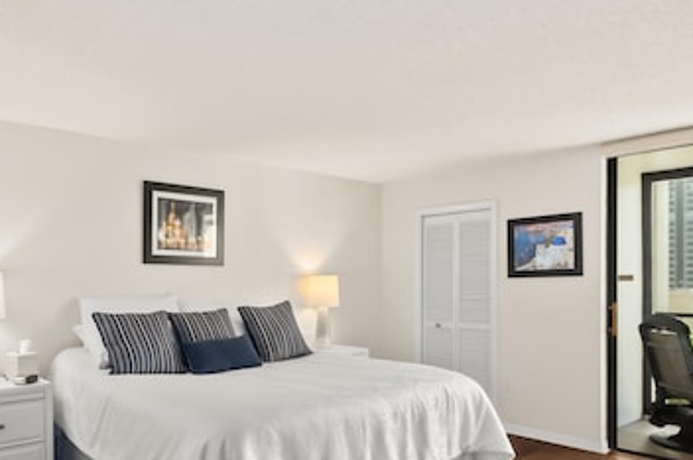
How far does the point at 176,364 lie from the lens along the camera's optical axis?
3.30m

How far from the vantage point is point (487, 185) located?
5.24m

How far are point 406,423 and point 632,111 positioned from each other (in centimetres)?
241

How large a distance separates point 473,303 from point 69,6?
13.5 feet

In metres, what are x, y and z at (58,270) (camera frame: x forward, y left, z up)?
(3.58, 1.98, -0.28)

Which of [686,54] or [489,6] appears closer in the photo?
[489,6]

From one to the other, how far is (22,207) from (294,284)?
2428 mm

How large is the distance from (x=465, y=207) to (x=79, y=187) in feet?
11.0

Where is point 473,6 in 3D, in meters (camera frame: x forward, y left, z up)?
(2.35, -0.46, 0.84)

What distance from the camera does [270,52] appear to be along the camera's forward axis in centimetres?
266

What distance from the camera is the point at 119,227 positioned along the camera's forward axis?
3.94m

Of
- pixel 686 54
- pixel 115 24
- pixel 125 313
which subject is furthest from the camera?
pixel 125 313

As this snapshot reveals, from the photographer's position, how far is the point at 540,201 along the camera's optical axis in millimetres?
4910

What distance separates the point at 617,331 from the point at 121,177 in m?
3.94

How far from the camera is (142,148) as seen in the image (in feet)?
13.6

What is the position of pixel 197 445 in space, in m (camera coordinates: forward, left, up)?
(2.10, 0.60, -0.87)

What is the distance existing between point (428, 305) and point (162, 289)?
8.75 ft

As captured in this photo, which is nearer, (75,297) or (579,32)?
(579,32)

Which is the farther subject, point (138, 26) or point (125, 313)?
point (125, 313)

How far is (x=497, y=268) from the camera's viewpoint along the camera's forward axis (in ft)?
16.7

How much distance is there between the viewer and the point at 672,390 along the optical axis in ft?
14.6

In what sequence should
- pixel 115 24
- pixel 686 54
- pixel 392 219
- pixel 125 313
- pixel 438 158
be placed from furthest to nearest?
pixel 392 219, pixel 438 158, pixel 125 313, pixel 686 54, pixel 115 24

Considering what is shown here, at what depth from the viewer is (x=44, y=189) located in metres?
3.59
